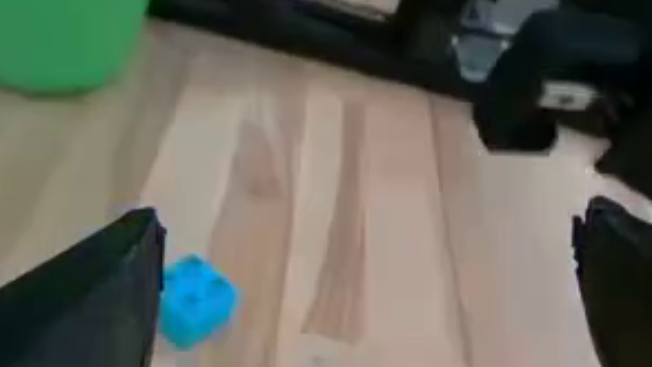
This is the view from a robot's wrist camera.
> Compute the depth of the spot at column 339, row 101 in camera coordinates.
Estimated at 54.6 cm.
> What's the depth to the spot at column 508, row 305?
About 42.1 cm from the camera.
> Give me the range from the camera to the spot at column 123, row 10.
42.0 cm.
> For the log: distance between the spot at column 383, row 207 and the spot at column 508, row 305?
They're about 9.5 cm apart.
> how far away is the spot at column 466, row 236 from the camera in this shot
Roughly 46.0 cm.
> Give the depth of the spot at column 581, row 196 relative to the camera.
I'd say 53.6 cm.
